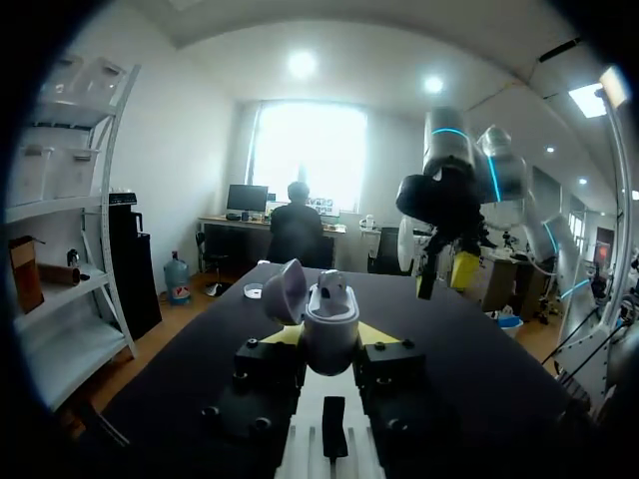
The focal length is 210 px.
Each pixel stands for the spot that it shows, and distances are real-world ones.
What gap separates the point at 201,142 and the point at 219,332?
2550 mm

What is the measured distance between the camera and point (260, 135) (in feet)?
8.915

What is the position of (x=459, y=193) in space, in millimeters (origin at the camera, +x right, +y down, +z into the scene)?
(178, -70, 241)

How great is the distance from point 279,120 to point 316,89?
2.412ft

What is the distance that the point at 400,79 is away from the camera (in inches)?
69.99

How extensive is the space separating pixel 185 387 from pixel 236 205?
2.697 meters

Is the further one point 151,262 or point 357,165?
point 357,165

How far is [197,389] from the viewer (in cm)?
17.2

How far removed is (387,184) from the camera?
107.23 inches

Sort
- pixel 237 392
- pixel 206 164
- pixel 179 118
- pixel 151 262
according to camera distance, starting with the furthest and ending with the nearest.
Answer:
1. pixel 206 164
2. pixel 179 118
3. pixel 151 262
4. pixel 237 392

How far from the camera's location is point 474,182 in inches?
10.27

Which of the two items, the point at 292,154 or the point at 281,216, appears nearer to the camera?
the point at 281,216

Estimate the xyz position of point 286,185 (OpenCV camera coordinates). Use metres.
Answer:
(-0.604, -0.830, 2.834)

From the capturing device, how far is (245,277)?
0.570 m

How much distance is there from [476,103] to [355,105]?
68.03 inches

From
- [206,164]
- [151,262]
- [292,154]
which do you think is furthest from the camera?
[292,154]

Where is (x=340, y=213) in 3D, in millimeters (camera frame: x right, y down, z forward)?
(159, -415, 2785)

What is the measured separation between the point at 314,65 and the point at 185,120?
1.551m

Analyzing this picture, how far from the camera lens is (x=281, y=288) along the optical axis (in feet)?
0.286

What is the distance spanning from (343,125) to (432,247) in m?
2.883

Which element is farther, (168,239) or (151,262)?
(168,239)

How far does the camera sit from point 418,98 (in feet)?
6.781

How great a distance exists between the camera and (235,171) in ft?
9.106
